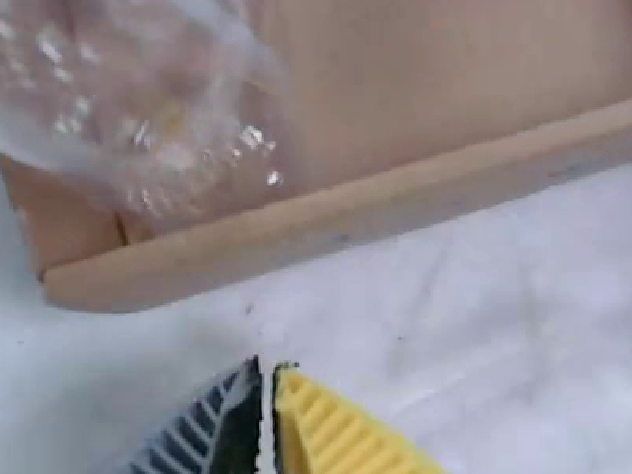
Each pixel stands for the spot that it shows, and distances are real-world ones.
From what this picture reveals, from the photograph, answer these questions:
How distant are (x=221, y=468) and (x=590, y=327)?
9.7 cm

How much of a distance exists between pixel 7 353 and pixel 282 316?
0.07 meters

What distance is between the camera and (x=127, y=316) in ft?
0.55

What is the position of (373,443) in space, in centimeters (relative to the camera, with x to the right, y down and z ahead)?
(0.9, 3.3, 11.1)

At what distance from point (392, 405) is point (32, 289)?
0.296 ft

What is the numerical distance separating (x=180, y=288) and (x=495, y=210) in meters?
0.08

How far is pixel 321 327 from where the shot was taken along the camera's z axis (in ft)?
0.54

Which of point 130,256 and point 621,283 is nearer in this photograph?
point 130,256

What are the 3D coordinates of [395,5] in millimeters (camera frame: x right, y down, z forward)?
(19, -56, 175)

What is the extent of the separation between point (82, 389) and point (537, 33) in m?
0.14

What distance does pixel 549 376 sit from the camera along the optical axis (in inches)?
6.37

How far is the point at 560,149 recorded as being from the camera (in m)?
0.12

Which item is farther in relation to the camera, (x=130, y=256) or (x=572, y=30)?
(x=572, y=30)

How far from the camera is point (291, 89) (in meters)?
0.17

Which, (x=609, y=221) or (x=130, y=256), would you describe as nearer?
(x=130, y=256)

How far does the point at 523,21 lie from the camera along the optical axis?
6.79 inches

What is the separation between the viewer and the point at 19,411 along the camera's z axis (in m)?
0.17

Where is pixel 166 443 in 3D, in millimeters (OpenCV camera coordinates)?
(-23, 31, 106)

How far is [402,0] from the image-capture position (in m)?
0.18

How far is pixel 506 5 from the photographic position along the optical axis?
0.17m

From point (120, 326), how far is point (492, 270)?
0.291 feet
